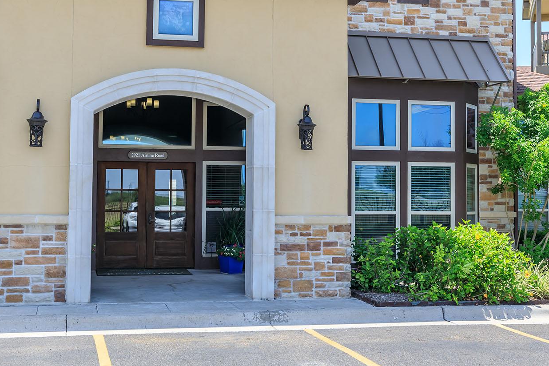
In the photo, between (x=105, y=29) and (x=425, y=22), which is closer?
(x=105, y=29)

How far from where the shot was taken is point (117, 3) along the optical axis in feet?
36.2

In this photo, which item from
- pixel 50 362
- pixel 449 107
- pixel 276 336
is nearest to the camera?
pixel 50 362

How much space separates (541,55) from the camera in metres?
22.6

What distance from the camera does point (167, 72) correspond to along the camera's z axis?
11.1 metres

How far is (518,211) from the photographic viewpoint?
16139mm

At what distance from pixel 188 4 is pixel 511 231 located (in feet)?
27.9

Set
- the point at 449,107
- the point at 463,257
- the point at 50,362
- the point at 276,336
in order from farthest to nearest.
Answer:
the point at 449,107, the point at 463,257, the point at 276,336, the point at 50,362

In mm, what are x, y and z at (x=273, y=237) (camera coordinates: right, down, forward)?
(-17, 807, 11454)

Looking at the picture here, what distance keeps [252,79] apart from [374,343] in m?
4.48

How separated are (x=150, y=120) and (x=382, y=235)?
16.4 ft

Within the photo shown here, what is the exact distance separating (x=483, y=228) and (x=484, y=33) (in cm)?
412

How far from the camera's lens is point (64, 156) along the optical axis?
10.8 metres

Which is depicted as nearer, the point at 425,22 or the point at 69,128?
the point at 69,128

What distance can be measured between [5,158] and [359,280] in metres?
5.65

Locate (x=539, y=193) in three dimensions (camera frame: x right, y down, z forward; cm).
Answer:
(582, 22, 1695)

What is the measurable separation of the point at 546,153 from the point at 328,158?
3906 millimetres

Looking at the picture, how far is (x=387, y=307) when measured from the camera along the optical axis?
428 inches

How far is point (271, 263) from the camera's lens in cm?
1145

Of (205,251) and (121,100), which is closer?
(121,100)

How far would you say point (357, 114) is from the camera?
557 inches

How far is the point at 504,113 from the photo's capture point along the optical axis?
14.4m

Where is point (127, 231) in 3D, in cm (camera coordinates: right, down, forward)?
(-287, 94, 1498)
